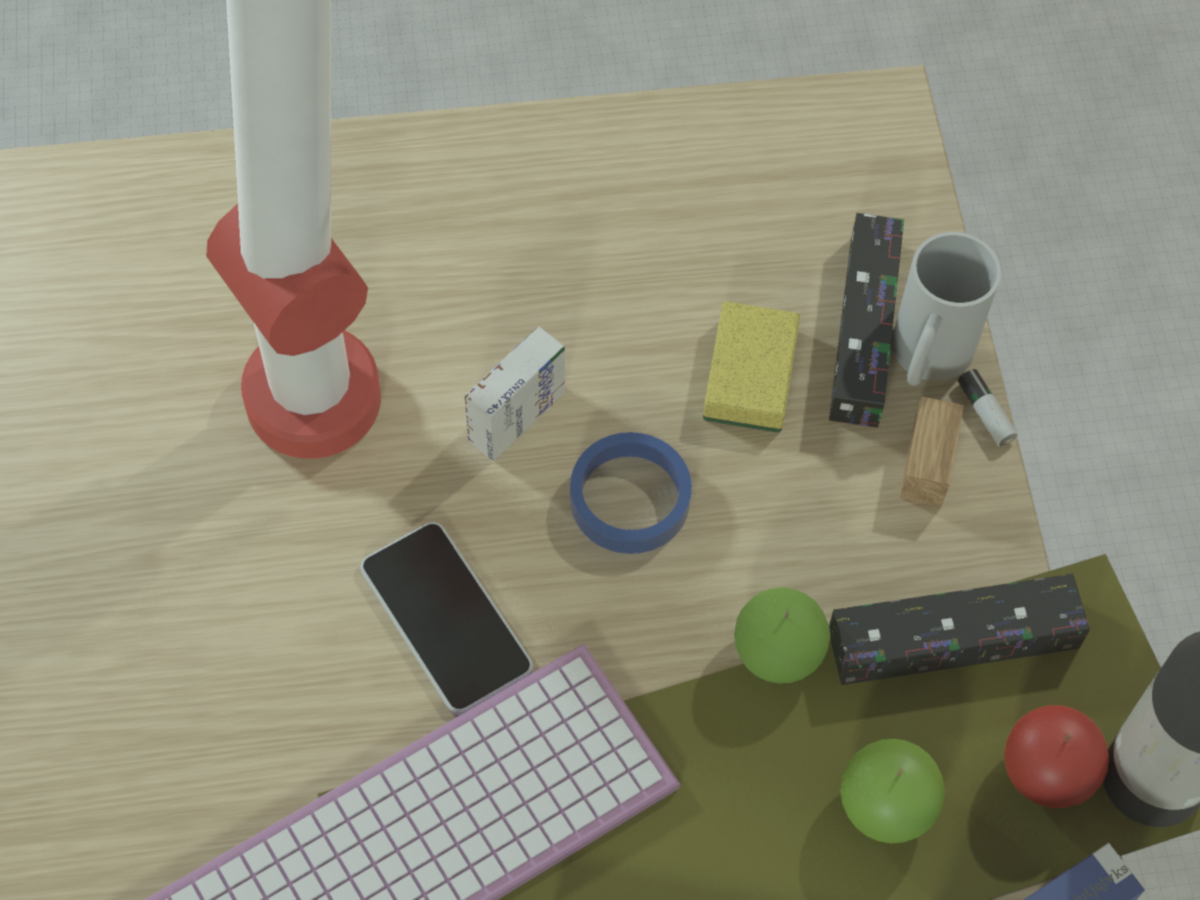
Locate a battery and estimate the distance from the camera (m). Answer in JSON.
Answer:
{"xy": [987, 407], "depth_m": 1.677}

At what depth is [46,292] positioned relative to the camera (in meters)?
1.73

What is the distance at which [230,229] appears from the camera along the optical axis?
1.50 meters

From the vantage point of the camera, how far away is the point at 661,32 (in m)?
2.82

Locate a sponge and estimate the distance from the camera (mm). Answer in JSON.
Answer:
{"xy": [751, 367], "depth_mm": 1677}

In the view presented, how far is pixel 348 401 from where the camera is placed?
5.412 ft

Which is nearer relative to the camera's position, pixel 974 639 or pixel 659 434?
pixel 974 639

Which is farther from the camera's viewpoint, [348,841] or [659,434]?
[659,434]

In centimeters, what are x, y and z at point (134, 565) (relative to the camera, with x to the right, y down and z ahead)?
(-35.7, 8.9, 161.9)

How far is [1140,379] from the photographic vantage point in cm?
257.7

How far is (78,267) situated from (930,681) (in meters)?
0.77

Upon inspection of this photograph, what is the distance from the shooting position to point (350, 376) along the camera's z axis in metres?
1.66

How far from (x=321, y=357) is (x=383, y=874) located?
0.38m

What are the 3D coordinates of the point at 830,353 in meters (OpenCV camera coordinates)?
(0.187, -0.078, 1.718)

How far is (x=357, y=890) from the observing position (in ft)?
4.88

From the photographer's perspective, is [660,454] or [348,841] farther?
[660,454]

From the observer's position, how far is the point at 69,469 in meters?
1.66

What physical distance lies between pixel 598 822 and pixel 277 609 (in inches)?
11.73

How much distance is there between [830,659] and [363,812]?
36.6cm
